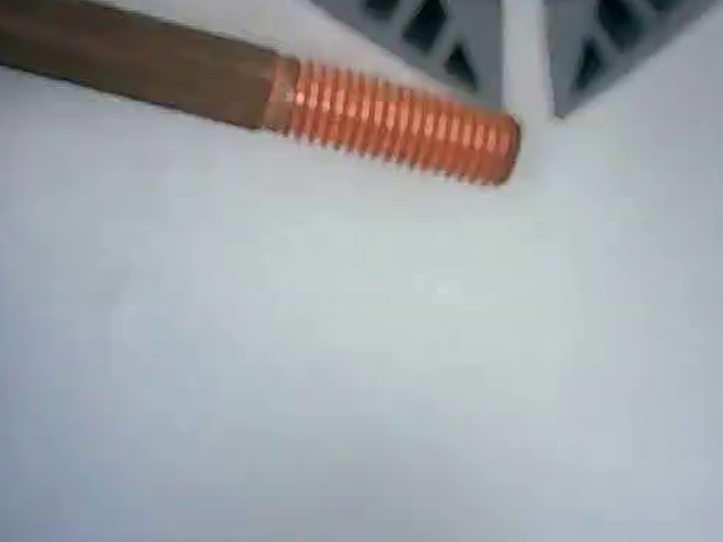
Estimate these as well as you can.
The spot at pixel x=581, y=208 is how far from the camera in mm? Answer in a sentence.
It's roughly 194mm from the lens.
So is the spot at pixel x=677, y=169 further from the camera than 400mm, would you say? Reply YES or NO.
NO
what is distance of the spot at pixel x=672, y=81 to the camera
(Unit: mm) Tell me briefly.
Approximately 192mm.
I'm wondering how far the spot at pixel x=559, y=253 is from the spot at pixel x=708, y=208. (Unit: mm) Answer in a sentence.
I'd say 43mm.
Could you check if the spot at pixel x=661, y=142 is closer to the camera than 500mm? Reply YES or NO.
YES
